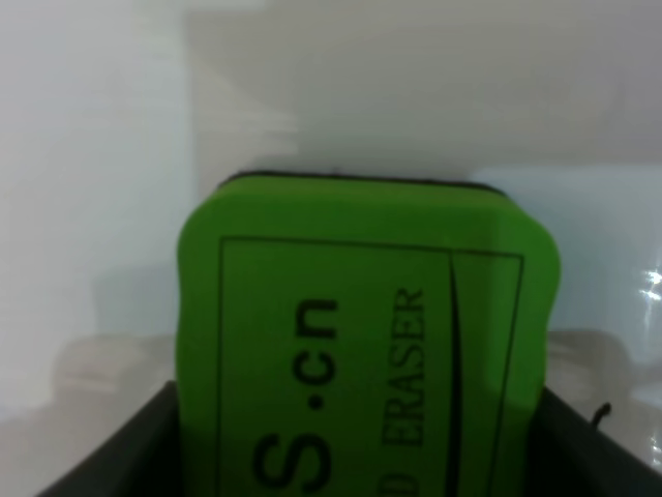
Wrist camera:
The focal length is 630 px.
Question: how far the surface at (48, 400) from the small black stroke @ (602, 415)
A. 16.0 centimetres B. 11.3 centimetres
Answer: B

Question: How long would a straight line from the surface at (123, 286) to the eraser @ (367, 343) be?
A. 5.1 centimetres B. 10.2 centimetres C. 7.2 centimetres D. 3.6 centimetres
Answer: A

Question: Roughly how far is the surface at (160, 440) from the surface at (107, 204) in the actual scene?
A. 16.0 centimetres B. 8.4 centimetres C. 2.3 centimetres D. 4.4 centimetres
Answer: D

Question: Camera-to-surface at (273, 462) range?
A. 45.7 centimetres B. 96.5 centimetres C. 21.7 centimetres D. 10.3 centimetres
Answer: D

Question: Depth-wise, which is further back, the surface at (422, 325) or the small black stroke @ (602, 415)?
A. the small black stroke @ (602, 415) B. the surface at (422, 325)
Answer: A

